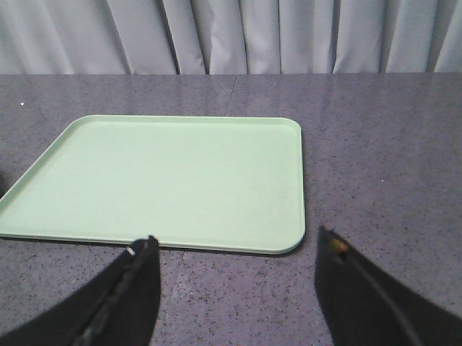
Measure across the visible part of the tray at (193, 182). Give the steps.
Real size ≈ 37.6 cm
Edge pixels: (18, 181), (303, 186)
Apparent size = √((303 - 18)² + (186 - 181)²) = 285 px
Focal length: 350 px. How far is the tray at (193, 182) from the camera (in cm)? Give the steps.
Depth = focal length × real size / apparent size = 350 × 37.6 / 285 = 46.2 cm
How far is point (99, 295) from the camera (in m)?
0.08
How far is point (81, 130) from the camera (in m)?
0.59
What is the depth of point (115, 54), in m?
0.77
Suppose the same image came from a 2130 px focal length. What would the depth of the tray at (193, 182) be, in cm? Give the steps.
Depth = focal length × real size / apparent size = 2130 × 37.6 / 285 = 281.0 cm
